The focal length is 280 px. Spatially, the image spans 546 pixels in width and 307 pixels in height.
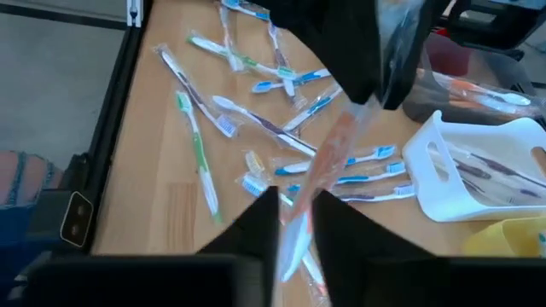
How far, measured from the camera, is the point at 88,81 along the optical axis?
1309mm

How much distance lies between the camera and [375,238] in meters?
0.067

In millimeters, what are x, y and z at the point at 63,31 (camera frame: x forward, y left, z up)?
(1415, 1070, 619)

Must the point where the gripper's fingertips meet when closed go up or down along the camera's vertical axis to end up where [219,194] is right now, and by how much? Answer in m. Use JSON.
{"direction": "down", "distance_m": 0.032}

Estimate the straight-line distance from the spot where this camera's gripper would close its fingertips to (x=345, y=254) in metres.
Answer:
0.039

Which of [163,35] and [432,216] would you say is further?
[163,35]

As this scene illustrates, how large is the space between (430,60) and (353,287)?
1.931 ft

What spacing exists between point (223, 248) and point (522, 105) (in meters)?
0.551

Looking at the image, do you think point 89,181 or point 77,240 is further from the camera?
point 89,181

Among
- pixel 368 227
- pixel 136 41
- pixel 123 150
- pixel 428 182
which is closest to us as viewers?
pixel 368 227

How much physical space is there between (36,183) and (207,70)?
0.411m

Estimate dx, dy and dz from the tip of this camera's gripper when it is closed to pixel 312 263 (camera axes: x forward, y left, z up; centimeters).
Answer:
(19.7, -3.5, -10.4)

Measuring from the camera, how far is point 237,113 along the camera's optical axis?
37.9cm

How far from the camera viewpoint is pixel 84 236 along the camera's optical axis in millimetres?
259

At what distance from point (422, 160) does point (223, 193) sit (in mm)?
270

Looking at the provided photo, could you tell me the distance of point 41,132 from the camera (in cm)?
114.4

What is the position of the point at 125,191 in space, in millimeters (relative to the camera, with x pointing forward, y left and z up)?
(307, 162, -44)

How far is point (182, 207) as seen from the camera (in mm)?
310

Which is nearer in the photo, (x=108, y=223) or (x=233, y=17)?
(x=108, y=223)

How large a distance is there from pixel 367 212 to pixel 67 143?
125.6cm

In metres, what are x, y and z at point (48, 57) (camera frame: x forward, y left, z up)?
(1.323, 1.074, 0.455)

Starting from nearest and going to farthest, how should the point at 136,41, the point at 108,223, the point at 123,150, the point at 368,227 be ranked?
the point at 368,227 < the point at 108,223 < the point at 123,150 < the point at 136,41

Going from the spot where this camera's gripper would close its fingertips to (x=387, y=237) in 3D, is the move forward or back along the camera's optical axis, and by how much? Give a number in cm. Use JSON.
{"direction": "back", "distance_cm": 4.2}

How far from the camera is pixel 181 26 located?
17.93 inches

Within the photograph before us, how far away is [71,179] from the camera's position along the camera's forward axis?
25.9 centimetres

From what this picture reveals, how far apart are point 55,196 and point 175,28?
322mm

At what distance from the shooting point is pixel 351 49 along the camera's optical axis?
9.2 cm
